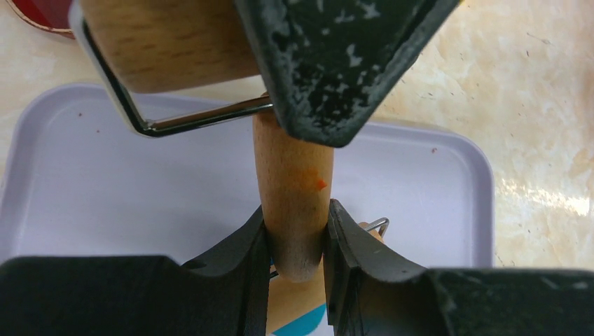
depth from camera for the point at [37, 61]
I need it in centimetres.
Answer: 19.3 cm.
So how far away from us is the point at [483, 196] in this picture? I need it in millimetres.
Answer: 222 mm.
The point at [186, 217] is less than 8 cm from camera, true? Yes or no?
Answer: No.
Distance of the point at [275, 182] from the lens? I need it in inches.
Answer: 3.9 in.
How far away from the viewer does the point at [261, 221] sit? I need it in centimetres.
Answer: 11.4 cm.
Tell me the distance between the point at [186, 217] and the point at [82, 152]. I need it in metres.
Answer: 0.077 m.
